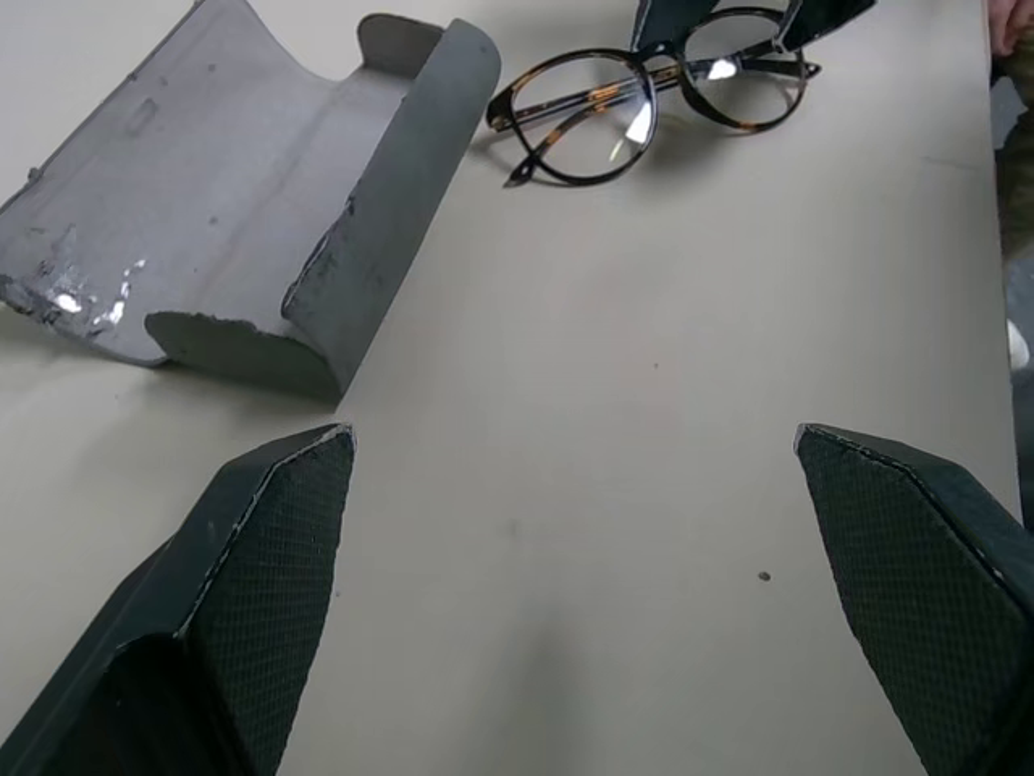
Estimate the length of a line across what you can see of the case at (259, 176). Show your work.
True size ~ 11.6 cm
Opposite edges: (102, 102), (415, 251)
Size in the image = sqrt((415 - 102)**2 + (251 - 102)**2) = 347 px
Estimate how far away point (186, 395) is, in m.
0.192
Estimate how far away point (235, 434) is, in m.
0.183
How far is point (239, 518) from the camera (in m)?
0.066
